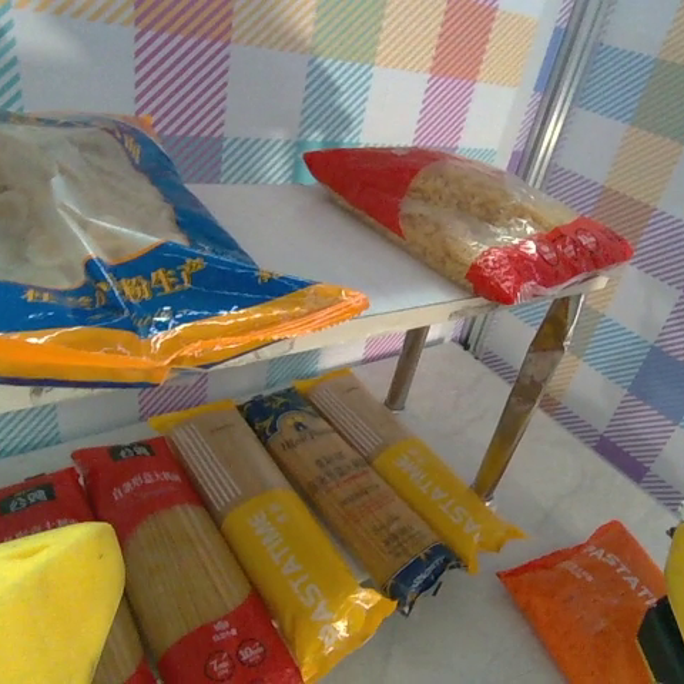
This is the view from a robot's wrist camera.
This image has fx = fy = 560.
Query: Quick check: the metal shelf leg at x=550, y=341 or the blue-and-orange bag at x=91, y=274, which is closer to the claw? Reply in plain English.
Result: The jaws are nearer to one of the metal shelf leg at x=550, y=341 and the blue-and-orange bag at x=91, y=274, namely the blue-and-orange bag.
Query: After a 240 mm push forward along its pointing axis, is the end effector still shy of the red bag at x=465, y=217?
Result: yes
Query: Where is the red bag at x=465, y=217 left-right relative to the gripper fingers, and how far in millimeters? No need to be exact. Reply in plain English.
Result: The TCP must translate sideways to align with the red bag at x=465, y=217, by 55 mm right.
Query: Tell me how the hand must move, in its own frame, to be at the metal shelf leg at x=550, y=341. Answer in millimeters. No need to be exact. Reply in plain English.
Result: The hand-frame displacement from the fingertips to the metal shelf leg at x=550, y=341 is 146 mm right, 147 mm down and 387 mm forward.
